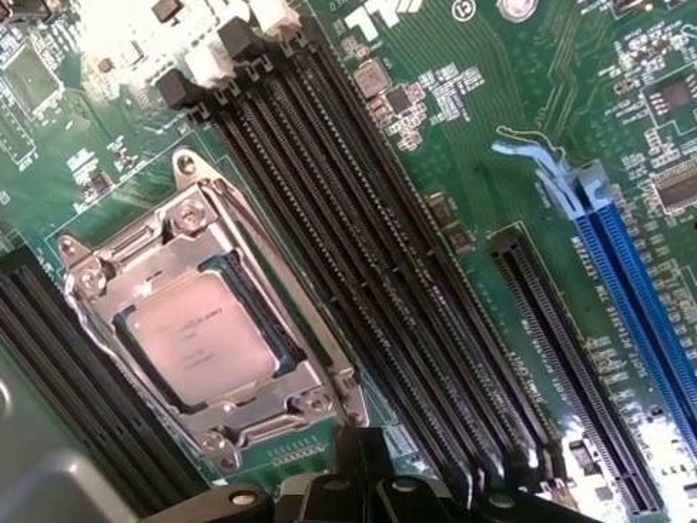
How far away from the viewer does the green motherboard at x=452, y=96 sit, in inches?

5.4 in from the camera.

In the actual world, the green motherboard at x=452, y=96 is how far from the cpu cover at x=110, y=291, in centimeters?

I'd say 11.7 cm.

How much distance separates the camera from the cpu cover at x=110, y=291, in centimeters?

Roughly 17.3 cm.

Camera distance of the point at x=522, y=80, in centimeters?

13.2 cm, roughly.

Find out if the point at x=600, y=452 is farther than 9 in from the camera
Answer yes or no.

no

